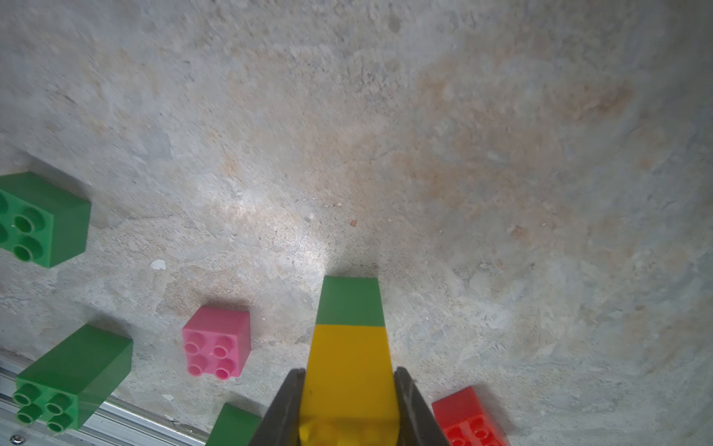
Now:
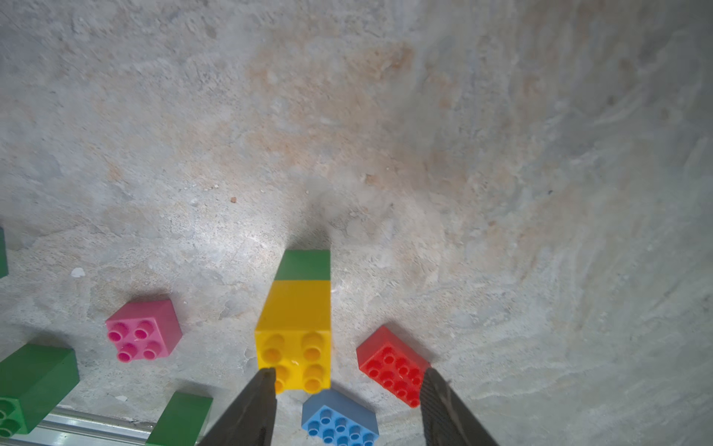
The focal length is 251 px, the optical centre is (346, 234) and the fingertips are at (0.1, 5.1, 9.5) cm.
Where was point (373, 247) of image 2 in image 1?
[492, 305]
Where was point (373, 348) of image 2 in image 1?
[459, 415]
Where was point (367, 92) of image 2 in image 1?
[555, 132]
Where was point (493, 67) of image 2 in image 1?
out of view
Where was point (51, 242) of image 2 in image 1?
[139, 227]
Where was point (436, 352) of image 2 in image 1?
[517, 425]
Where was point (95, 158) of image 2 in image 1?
[213, 146]
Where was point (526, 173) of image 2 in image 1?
[706, 261]
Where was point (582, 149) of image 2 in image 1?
out of view
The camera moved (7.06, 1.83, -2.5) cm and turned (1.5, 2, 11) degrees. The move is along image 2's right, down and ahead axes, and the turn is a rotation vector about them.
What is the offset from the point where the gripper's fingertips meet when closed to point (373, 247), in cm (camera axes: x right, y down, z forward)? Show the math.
In image 1: (492, 305)
Lens distortion: small
Corrected for the turn = (492, 305) rotated by (-1.5, -2, -11) degrees = (493, 283)
Shift in x = 493 - 373 = 120 px
Pixels from centre = 493 - 346 = 147 px
Depth = (focal length * move right - pixels from centre * move ahead) / shift = (251 * 7.06 - 147 * (-2.5)) / 120 = (1772.06 - (-367.5)) / 120 = 2139.56 / 120 = 17.8 cm
Right of the camera = (x - centre x) * depth / focal length = (373 - 346) * 17.8 / 251 = 1.9 cm
Down from the camera = (y - centre y) * depth / focal length = (247 - 234) * 17.8 / 251 = 0.9 cm
Offset = (right, down, depth) - fingertips = (1.9, 0.9, 17.8) - (0.1, 5.1, 9.5) = (1.8, -4.2, 8.3) cm
Between the fingers? no
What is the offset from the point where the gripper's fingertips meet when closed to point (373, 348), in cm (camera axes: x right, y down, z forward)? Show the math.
In image 1: (459, 415)
Lens distortion: small
Corrected for the turn = (459, 415) rotated by (-1.5, -2, -11) degrees = (483, 398)
Shift in x = 483 - 373 = 110 px
Pixels from centre = 483 - 346 = 137 px
Depth = (focal length * move right - pixels from centre * move ahead) / shift = (251 * 7.06 - 137 * (-2.5)) / 110 = (1772.06 - (-342.5)) / 110 = 2114.56 / 110 = 19.2 cm
Right of the camera ≈ 2.1 cm
Down from the camera ≈ 8.1 cm
Offset = (right, down, depth) - fingertips = (2.1, 8.1, 19.2) - (0.1, 5.1, 9.5) = (2.0, 3.0, 9.7) cm
Between the fingers? no
